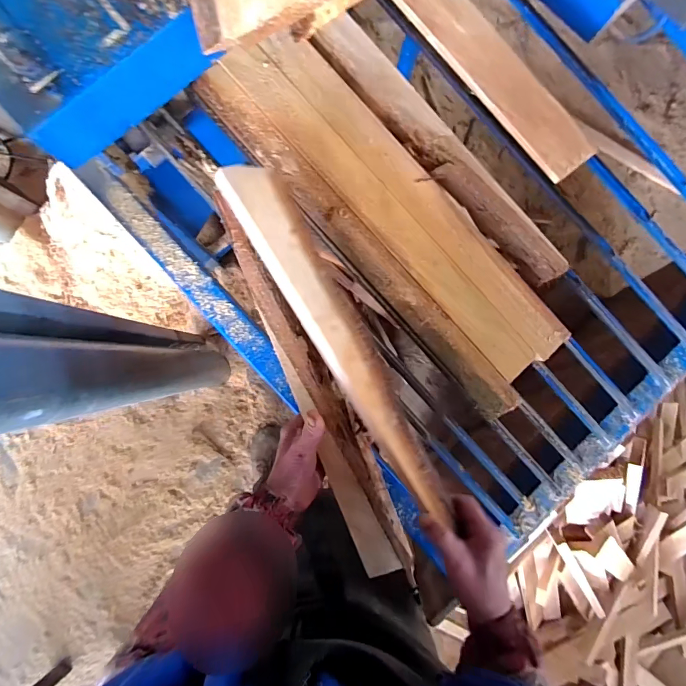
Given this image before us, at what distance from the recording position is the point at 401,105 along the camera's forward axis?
529 millimetres

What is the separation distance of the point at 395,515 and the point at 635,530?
0.991 m

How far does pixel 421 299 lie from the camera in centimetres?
51.5

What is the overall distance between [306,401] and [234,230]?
0.209 meters

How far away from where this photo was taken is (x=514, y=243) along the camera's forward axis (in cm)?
54.1

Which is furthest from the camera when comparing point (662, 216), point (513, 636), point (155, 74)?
point (662, 216)

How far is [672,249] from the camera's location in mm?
564

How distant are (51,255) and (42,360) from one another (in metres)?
1.098

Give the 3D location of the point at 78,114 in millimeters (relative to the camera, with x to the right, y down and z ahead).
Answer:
(-264, -228, 397)

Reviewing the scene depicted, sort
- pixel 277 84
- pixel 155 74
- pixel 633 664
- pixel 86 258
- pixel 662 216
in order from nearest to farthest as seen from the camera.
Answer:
1. pixel 155 74
2. pixel 277 84
3. pixel 86 258
4. pixel 633 664
5. pixel 662 216

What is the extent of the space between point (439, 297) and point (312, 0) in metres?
0.334

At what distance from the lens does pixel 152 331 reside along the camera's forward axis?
2.910 ft

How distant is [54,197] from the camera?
3.810 ft

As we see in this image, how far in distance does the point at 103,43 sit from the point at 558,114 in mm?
544

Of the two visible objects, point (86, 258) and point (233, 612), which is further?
point (86, 258)

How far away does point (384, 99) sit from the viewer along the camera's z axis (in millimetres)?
531

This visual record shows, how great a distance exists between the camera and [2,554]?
1.365 meters

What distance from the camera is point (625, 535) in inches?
44.09

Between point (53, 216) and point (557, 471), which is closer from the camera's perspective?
point (557, 471)

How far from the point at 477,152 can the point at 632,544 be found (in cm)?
135.6

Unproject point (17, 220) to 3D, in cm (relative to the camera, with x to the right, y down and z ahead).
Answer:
(-103.8, -38.9, 126.9)

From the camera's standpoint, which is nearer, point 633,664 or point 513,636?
point 513,636

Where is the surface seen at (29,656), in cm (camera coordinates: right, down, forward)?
(-107.3, 107.3, 136.5)
